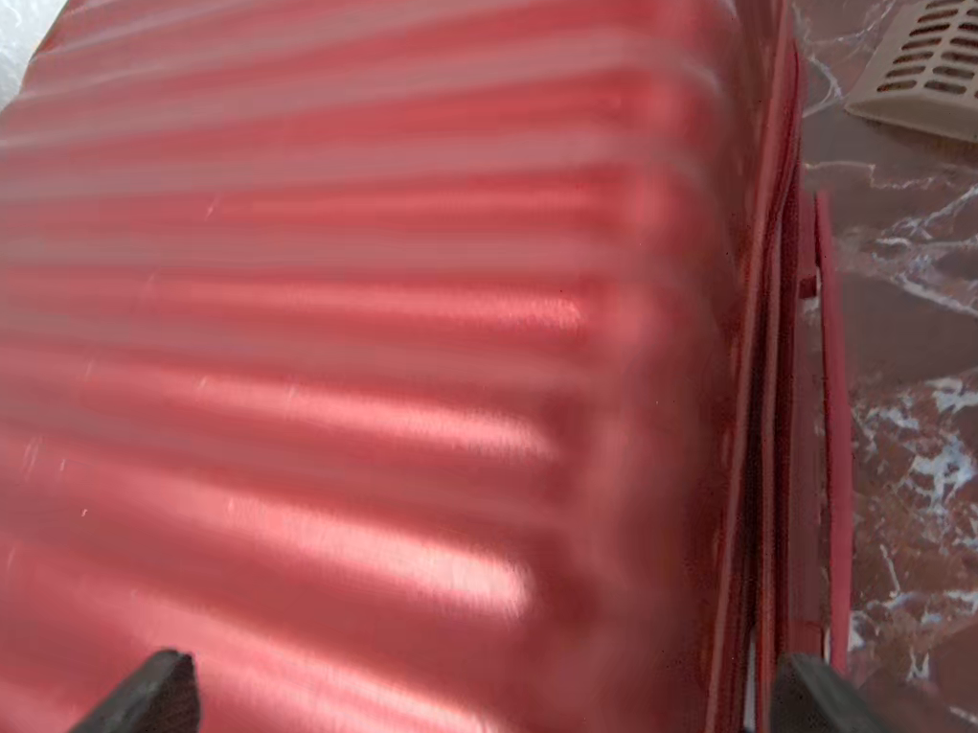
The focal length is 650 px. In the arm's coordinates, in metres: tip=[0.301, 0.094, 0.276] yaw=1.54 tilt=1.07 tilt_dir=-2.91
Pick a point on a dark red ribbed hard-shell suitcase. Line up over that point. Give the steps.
Dark red ribbed hard-shell suitcase: pixel (309, 387)
Spot straight below the gripper: (565, 694)
Offset right in the image ≈ -0.057 m
Offset up in the image ≈ 0.063 m
Image right, in the arm's axes = (cos(yaw), sin(yaw)) = (cos(1.54), sin(1.54)) = (0.031, 1.000)
Image up, in the arm's axes = (-sin(yaw), cos(yaw)) = (-1.000, 0.031)
Move = offset right × image right + offset up × image up = -0.057 × (0.031, 1.000) + 0.063 × (-1.000, 0.031) = (-0.065, -0.055) m
New position = tip + move = (0.301, 0.094) + (-0.065, -0.055) = (0.236, 0.039) m
Length of the move = √((-0.065)² + (-0.055)²) = 0.085 m
Lined up before moving (within 0.02 m)? 0.085 ≥ 0.02, so no
